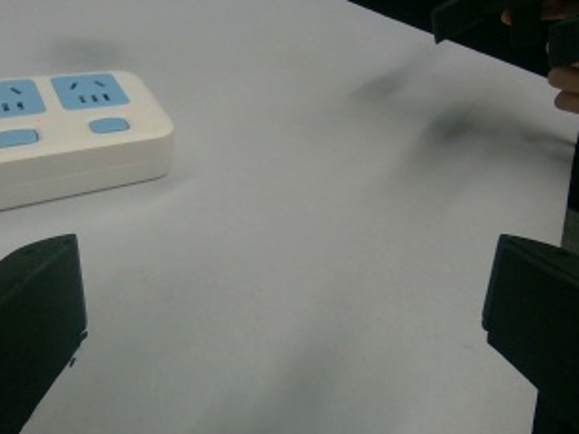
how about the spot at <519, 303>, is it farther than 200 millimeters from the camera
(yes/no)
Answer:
No.
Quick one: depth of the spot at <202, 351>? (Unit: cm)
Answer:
16.2 centimeters.
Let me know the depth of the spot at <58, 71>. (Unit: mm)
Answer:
275 millimeters.
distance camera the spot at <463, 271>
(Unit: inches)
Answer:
9.4 inches.
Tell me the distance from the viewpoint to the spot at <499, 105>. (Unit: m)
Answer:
0.424 meters.
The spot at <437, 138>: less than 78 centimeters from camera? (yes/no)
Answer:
Yes.
